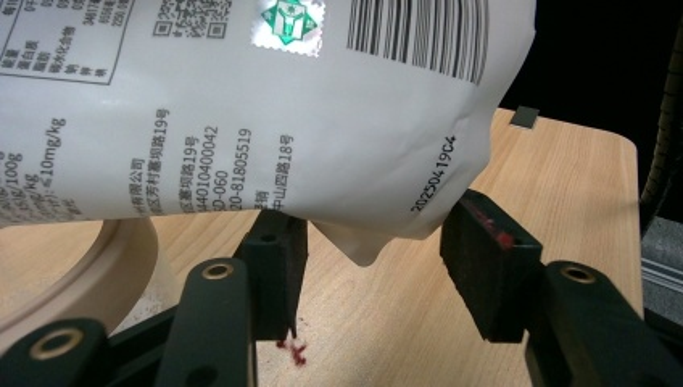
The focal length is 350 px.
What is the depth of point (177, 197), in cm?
6.7
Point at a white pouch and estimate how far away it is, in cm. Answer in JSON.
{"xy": [305, 108], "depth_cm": 6.0}
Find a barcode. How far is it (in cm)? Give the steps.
Pixel: (427, 34)
Edge pixels: (350, 30), (486, 42)
Apparent size = sqrt((486 - 350)^2 + (42 - 30)^2) = 137 px
Actual size: about 2.5 cm
Distance from the camera = focal length * actual size / apparent size = 350 * 2.5 / 137 = 6.4 cm
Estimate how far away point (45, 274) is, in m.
0.20
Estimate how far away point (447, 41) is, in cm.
6.3
